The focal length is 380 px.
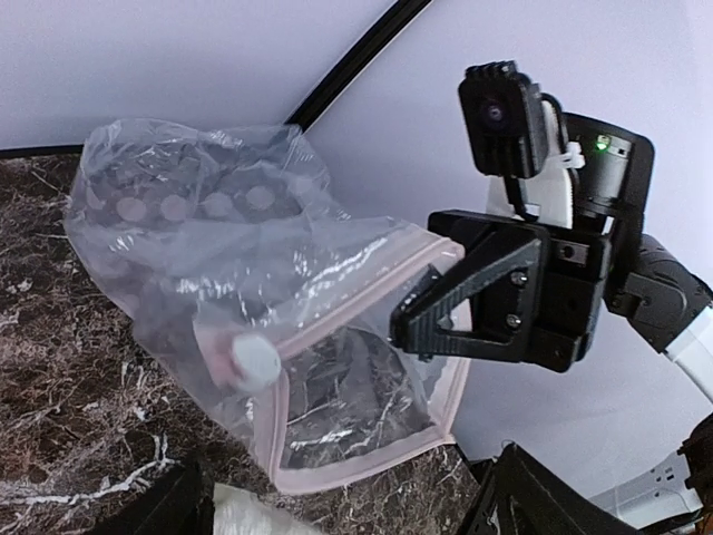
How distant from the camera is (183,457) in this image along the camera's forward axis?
0.300 meters

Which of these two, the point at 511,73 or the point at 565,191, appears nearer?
the point at 511,73

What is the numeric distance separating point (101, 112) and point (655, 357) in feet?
2.813

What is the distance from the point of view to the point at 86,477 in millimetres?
229

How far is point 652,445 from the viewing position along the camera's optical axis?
1.499 feet

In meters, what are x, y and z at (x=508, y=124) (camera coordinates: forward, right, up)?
(0.152, 0.072, 0.064)

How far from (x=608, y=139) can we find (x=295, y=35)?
46.4 centimetres

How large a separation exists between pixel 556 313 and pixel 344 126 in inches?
22.66

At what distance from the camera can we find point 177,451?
29.9 cm

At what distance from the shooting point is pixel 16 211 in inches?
11.51

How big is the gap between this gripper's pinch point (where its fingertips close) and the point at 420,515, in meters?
0.455

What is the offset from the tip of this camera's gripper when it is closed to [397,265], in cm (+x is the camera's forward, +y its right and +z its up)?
(4.1, 1.5, 5.5)

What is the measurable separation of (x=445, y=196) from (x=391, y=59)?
10.11 inches

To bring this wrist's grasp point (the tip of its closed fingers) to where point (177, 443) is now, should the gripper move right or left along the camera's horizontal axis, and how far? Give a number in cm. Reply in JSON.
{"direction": "left", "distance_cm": 15.9}

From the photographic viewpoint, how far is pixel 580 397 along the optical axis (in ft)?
1.704

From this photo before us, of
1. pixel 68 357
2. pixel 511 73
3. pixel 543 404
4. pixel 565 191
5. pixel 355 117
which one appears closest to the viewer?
pixel 511 73

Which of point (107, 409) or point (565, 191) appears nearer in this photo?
point (565, 191)

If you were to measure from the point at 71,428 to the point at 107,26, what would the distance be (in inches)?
15.78

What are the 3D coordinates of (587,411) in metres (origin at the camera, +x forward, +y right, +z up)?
(0.515, 0.398, -0.236)

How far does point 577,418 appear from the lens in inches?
20.71

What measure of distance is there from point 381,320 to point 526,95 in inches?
4.50

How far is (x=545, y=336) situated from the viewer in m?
0.167

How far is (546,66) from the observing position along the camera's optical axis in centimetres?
46.4

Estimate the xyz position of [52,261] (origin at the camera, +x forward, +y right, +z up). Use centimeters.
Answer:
(30.4, -29.3, 0.8)

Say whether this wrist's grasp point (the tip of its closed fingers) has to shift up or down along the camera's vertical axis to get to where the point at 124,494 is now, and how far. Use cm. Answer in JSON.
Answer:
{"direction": "down", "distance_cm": 13.4}

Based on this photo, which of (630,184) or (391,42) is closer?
(630,184)

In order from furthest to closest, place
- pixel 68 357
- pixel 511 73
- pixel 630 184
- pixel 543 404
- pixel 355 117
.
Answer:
pixel 355 117 → pixel 543 404 → pixel 68 357 → pixel 630 184 → pixel 511 73
